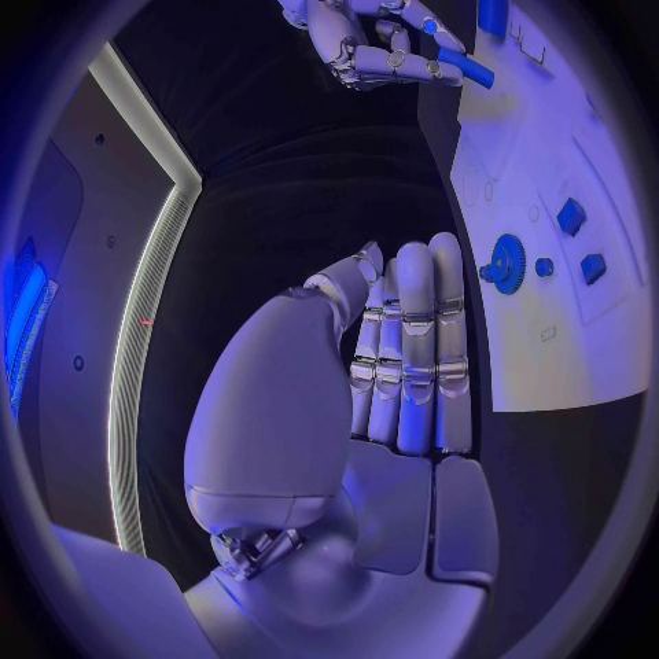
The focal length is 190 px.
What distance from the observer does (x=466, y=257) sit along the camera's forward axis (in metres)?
0.289

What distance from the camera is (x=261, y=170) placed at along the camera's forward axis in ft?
3.296

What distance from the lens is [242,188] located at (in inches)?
39.57

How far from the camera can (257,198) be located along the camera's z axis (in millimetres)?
916

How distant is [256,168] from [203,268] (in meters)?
0.663

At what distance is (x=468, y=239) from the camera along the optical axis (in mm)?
269

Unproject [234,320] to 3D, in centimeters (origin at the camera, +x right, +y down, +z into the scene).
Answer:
(-41.3, -3.0, 72.1)

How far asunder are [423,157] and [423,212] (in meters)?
0.344

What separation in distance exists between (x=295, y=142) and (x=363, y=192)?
0.713 metres

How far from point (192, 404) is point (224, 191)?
1.154 metres

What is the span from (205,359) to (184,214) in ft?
3.753

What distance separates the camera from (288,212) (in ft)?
2.634

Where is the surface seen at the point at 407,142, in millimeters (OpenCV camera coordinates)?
(410, -821, 772)

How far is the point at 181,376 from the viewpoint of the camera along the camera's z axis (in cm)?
75.2

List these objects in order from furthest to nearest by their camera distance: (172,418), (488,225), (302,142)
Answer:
(302,142)
(172,418)
(488,225)

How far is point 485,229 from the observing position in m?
0.211

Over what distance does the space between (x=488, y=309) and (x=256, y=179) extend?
1.293m

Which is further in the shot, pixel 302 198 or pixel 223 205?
pixel 223 205

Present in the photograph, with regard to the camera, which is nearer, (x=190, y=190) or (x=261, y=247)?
(x=261, y=247)

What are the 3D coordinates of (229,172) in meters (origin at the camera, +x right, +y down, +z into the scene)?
(-0.817, -1.008, 1.156)

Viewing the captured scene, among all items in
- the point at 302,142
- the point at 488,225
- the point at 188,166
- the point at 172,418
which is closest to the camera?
the point at 488,225

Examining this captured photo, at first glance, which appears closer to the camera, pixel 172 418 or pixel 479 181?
pixel 479 181

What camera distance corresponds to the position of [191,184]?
121.0cm
